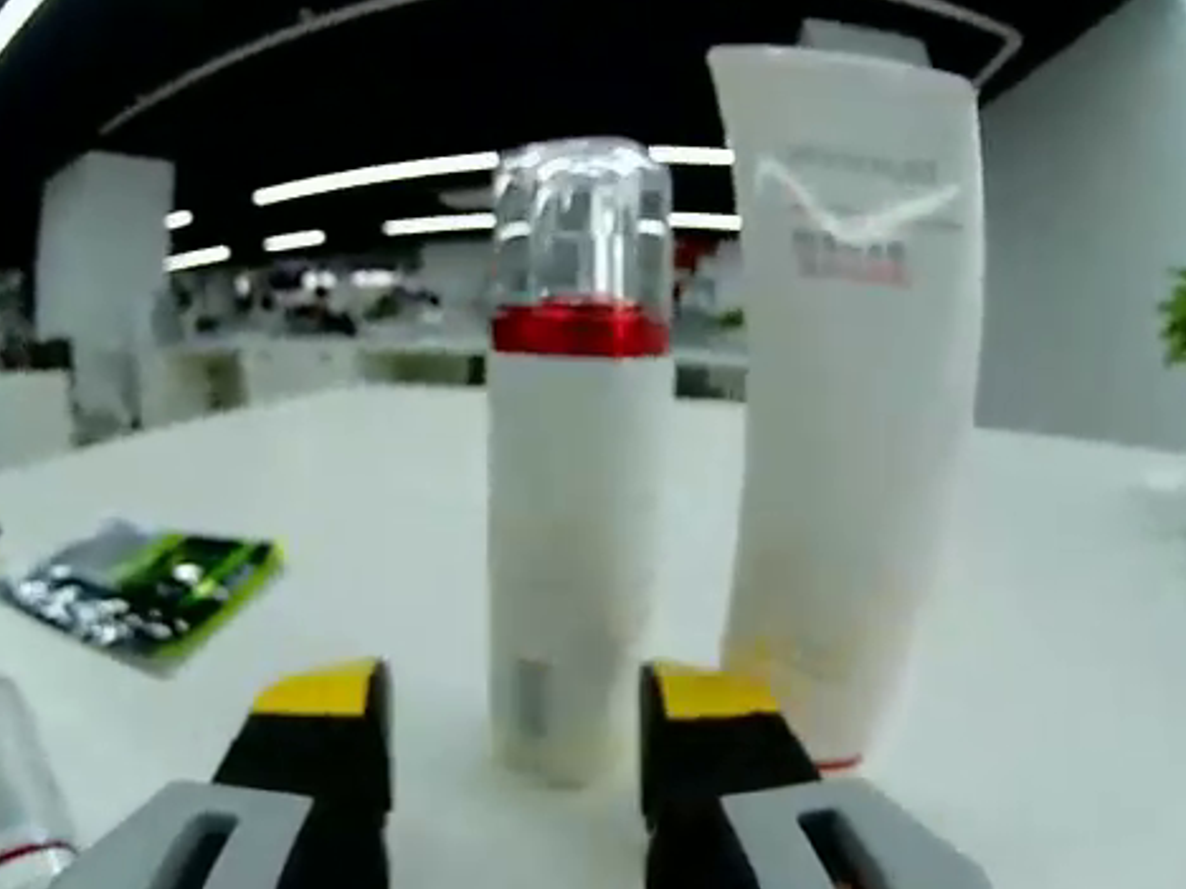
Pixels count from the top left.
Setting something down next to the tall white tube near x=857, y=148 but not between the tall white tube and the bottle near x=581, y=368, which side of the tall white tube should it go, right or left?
right
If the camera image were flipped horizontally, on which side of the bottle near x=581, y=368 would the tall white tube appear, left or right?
left
